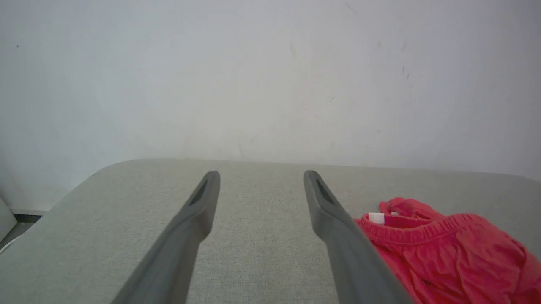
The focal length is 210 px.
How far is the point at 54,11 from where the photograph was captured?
0.424m

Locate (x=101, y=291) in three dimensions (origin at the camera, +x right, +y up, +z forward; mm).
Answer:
(-167, -144, 199)

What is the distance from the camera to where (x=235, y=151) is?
2.000 ft

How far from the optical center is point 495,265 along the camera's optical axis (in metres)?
0.156

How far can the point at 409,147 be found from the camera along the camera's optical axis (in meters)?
0.616

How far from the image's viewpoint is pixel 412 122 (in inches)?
22.67

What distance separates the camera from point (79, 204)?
315 millimetres

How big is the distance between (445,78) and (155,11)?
0.712 metres

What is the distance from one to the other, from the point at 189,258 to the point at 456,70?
2.318ft

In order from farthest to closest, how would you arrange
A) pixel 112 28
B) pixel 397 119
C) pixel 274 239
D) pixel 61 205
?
1. pixel 397 119
2. pixel 112 28
3. pixel 61 205
4. pixel 274 239

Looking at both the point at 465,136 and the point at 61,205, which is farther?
the point at 465,136

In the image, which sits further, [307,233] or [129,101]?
[129,101]

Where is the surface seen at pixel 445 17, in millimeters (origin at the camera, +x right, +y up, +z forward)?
(403, 296, 448)

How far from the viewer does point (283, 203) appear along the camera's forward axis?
1.058 ft

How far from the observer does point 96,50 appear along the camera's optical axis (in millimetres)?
468

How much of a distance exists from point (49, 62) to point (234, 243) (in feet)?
2.070

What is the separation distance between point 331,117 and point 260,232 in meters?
0.394

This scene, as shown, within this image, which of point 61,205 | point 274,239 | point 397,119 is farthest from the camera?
point 397,119

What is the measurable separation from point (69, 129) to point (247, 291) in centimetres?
67.9

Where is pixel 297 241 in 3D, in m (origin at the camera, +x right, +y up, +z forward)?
(0.035, -0.117, 0.257)

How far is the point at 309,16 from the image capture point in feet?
1.462

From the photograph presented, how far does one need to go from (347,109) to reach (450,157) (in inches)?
15.66
